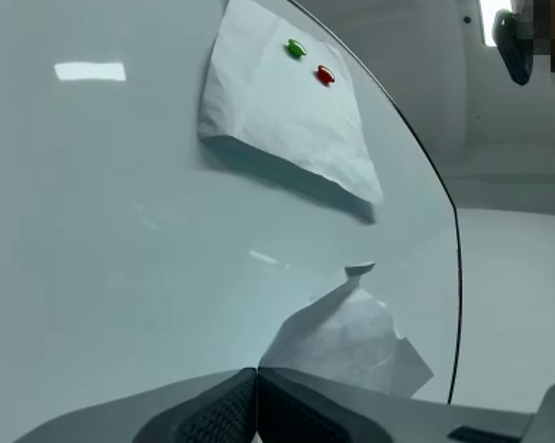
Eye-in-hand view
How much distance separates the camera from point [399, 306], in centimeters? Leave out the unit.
23.0
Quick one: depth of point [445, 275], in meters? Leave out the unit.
0.387
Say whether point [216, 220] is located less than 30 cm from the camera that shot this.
yes
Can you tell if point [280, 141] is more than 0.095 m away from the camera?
yes
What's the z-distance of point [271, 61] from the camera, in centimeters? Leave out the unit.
21.7
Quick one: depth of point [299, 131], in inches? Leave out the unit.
7.4
